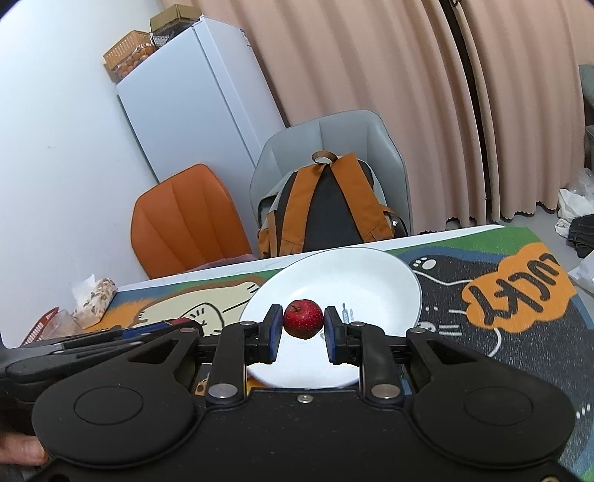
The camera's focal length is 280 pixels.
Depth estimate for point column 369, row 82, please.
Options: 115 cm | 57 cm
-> 115 cm
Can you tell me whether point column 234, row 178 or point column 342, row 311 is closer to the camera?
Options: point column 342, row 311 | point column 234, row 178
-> point column 342, row 311
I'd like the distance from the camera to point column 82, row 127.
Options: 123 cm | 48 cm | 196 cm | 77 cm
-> 77 cm
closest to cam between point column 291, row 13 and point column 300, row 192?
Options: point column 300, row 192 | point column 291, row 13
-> point column 300, row 192
